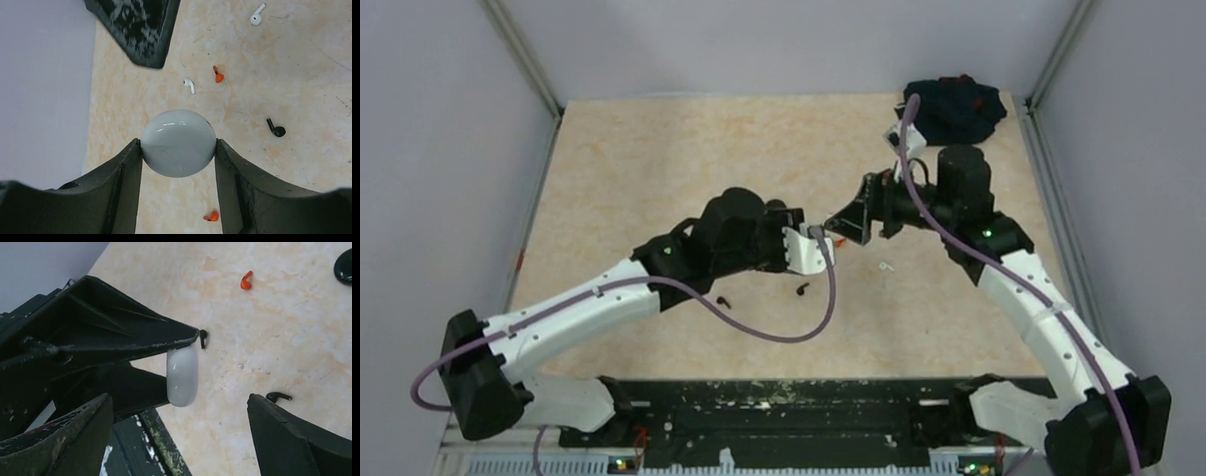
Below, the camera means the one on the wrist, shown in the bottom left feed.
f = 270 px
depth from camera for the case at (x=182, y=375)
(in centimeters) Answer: 16.2 centimeters
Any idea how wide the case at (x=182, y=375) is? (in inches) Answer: 0.8 inches
